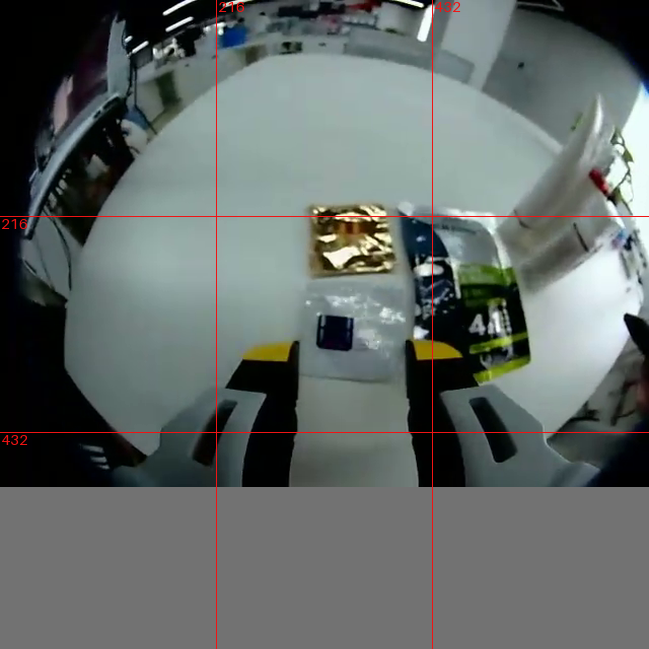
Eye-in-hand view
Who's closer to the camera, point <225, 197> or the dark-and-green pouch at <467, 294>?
dark-and-green pouch at <467, 294>
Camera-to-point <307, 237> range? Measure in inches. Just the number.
6.4
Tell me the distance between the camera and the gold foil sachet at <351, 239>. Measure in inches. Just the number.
6.5
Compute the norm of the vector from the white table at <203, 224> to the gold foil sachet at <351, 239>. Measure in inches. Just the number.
5.2
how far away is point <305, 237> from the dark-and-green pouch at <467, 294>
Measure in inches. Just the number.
5.3
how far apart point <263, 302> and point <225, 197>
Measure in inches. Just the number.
4.4
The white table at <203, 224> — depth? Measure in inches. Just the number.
6.3
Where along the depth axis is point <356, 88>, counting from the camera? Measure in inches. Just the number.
13.9
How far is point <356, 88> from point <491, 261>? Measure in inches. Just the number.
15.9
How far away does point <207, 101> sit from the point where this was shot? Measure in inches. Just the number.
12.1
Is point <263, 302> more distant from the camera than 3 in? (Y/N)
Y.
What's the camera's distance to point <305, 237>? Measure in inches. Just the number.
6.4
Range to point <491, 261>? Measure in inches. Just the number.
6.5
